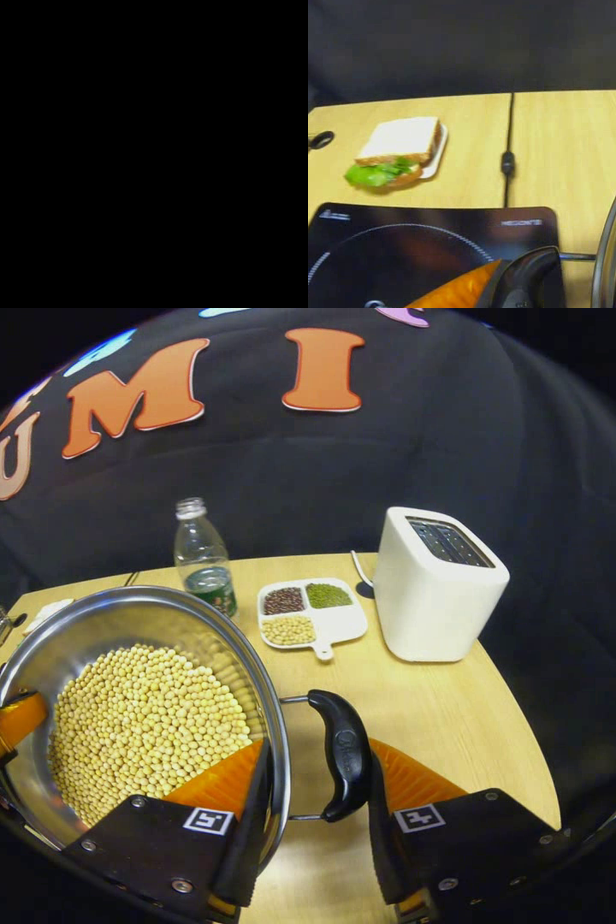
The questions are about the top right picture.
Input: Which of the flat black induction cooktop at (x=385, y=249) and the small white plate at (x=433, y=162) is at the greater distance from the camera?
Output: The small white plate.
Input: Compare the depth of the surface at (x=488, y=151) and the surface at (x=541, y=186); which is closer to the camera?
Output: The surface at (x=541, y=186).
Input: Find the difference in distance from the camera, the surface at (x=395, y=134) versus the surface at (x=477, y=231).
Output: Roughly 6.3 inches.
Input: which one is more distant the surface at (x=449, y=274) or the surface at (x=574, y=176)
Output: The surface at (x=574, y=176).
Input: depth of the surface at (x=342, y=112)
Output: Roughly 24.2 inches.
